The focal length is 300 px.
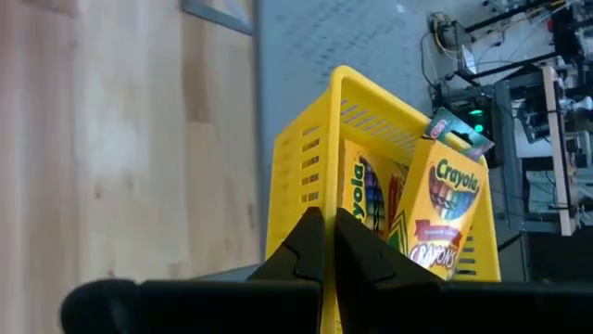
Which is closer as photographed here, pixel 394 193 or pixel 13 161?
pixel 394 193

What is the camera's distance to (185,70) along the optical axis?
0.332 m

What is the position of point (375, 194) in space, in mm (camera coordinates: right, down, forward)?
(43, 14, 165)

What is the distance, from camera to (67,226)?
0.822 ft

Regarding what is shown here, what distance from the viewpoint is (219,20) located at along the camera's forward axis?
0.364 meters

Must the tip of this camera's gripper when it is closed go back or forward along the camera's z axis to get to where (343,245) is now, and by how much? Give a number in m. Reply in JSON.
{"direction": "back", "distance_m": 0.031}

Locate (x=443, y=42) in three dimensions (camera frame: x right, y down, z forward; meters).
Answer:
(1.534, -1.316, 3.118)

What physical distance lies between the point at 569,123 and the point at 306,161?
3168mm

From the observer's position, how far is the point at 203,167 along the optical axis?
0.338 meters

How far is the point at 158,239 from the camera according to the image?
0.982 ft

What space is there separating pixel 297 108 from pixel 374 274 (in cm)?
18.3

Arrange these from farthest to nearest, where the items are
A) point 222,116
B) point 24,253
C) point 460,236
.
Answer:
point 222,116 → point 24,253 → point 460,236

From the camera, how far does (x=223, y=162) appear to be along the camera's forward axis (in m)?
0.355

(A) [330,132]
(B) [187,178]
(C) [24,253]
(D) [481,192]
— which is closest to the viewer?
(A) [330,132]

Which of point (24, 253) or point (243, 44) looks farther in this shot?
point (243, 44)

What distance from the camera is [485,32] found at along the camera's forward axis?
3.194 metres

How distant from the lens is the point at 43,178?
243 mm

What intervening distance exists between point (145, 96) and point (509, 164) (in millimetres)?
3069

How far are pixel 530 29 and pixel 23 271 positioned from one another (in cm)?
390.0

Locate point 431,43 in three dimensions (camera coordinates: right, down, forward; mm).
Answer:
(1346, -1249, 2982)

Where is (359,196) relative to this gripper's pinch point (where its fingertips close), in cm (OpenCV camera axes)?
(2.2, -0.4, 4.6)

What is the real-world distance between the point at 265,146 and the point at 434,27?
3500mm

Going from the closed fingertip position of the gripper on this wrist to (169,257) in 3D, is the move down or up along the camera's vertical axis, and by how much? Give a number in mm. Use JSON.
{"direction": "down", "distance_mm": 72}

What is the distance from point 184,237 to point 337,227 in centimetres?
27.1

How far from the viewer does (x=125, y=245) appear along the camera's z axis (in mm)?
279

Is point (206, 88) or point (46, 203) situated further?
point (206, 88)

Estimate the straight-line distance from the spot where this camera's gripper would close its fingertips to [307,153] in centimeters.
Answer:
2.8
